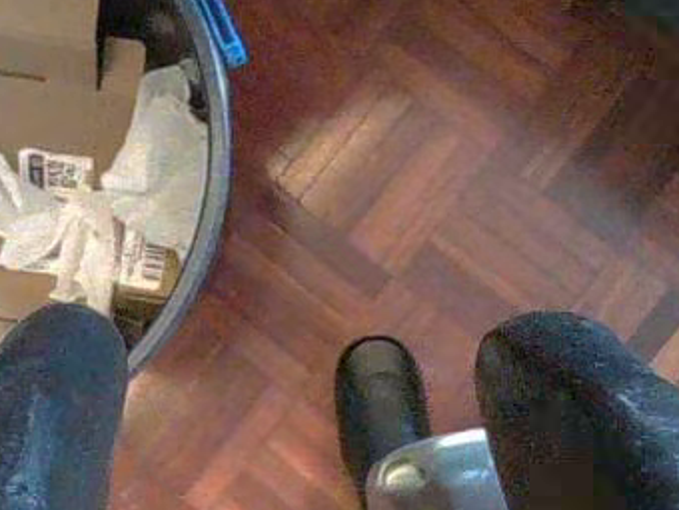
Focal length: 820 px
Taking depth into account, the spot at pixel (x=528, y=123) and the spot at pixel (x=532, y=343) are 23.1 inches apart.
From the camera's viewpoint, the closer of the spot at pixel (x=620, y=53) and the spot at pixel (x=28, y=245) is the spot at pixel (x=28, y=245).
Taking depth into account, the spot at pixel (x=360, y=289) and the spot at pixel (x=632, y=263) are 8.3 inches apart.
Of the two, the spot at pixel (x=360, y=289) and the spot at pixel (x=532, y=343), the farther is the spot at pixel (x=360, y=289).
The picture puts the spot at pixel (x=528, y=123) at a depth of 25.8 inches.
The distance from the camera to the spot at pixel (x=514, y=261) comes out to 25.5 inches.
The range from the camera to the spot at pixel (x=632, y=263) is 25.6 inches.
